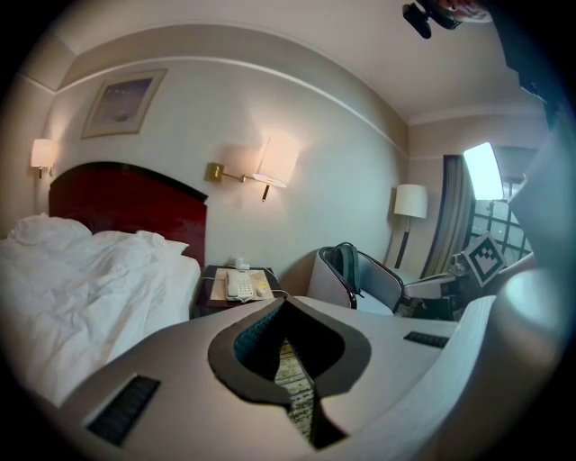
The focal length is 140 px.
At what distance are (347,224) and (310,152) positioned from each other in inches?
32.02

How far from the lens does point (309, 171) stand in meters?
1.09

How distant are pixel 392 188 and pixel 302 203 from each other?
1.46 meters

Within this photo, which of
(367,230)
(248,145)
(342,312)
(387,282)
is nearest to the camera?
(342,312)

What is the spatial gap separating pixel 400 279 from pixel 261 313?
4.579 feet

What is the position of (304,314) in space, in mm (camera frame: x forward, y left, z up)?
(81, -13, -58)

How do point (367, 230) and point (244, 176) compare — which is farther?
point (367, 230)

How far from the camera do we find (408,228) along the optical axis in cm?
143.6

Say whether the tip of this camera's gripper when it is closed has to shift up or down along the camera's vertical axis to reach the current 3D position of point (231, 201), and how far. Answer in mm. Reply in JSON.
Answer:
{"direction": "up", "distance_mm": 244}

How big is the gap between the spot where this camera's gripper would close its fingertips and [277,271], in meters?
1.14

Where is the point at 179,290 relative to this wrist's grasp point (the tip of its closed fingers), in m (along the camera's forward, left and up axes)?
(0.412, 0.508, -0.247)

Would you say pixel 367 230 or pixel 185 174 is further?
pixel 367 230

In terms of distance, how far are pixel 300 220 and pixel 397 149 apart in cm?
186.8

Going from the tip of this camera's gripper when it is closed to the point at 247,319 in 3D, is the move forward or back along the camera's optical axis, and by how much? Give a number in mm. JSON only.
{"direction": "back", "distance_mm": 36}

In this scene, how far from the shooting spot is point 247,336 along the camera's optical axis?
64 millimetres

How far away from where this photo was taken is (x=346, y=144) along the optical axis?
46.04 inches

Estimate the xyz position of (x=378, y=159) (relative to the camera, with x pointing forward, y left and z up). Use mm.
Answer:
(1363, -1141, 825)

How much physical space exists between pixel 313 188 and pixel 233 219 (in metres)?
0.71

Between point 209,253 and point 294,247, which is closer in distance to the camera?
point 209,253

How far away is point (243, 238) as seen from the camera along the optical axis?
1.03 m

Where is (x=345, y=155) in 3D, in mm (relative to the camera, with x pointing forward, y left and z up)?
(1187, -598, 713)

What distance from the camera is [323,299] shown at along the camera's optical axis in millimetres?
934

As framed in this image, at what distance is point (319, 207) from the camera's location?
1.20m

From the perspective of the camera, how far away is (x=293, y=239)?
1.18 metres

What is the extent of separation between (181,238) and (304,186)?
3.399 feet

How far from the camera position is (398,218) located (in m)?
1.75

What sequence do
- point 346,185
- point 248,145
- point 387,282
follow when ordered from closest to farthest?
point 248,145 → point 387,282 → point 346,185
